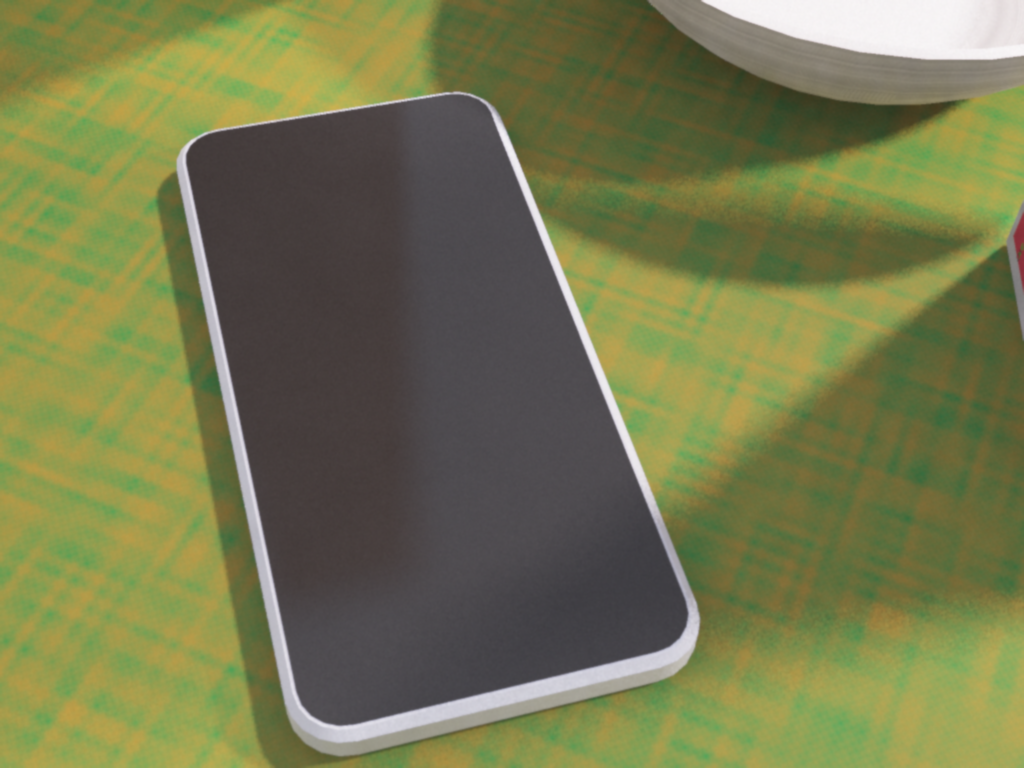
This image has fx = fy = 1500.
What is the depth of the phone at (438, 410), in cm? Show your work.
Physical size ≈ 7.0 cm
Edges: (234, 453), (604, 376)
Size in the image = sqrt((604 - 234)^2 + (453 - 376)^2) = 378 px
Distance from the camera = focal length * physical size / size in the image = 1500 * 7.0 / 378 = 27.8 cm
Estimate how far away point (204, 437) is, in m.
0.280
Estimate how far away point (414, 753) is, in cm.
24.2
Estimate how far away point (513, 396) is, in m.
0.277
